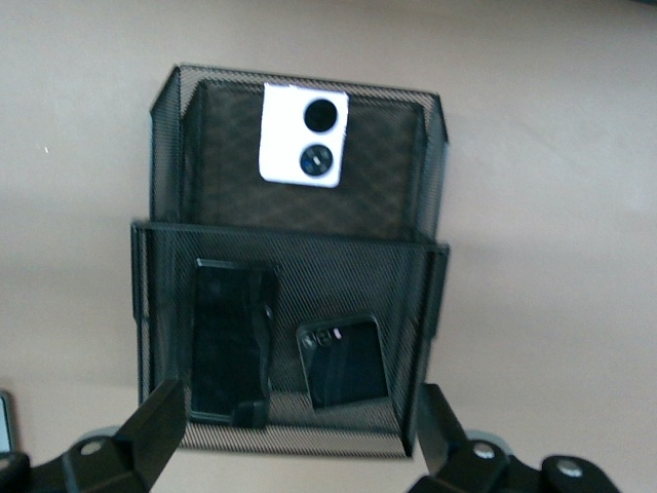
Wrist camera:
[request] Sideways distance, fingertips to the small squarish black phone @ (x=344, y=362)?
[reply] right: 1.0 inches
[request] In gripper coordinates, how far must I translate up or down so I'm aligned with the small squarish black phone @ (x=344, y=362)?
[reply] down: 2.4 inches
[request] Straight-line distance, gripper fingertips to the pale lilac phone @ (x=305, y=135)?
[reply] 10.2 inches
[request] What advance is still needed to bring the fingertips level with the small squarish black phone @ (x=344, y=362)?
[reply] 7.1 inches
